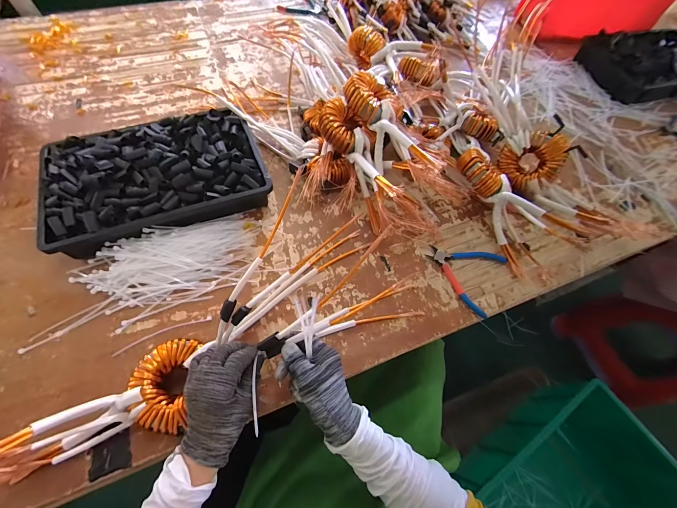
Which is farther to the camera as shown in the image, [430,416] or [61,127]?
[61,127]

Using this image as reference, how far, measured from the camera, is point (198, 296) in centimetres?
48.6

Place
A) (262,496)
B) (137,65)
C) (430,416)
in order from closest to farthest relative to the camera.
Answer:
(262,496) → (430,416) → (137,65)

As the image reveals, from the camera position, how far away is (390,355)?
46.3cm

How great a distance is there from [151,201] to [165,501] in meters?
0.411

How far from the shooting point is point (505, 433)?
0.891m

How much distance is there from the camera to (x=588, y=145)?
28.06 inches

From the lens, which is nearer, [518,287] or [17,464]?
[17,464]

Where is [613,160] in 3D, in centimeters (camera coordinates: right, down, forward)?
(64.7, -22.0, 69.0)

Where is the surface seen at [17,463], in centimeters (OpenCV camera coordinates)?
(-38.2, 24.9, 34.9)

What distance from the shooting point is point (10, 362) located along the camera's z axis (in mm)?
423

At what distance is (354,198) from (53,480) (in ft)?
1.983

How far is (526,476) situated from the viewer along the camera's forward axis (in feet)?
2.886

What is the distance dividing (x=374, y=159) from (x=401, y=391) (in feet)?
1.511

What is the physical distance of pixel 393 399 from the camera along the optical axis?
0.602 metres

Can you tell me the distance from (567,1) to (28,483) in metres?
1.569

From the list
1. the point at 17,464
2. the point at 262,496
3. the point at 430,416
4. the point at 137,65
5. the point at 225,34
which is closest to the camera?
the point at 17,464

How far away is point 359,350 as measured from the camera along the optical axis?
0.463m

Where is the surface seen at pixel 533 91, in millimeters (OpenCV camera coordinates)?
(522, -436, 786)

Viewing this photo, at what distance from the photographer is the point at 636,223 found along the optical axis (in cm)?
58.2

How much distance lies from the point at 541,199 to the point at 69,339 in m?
0.883

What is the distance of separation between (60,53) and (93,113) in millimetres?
268
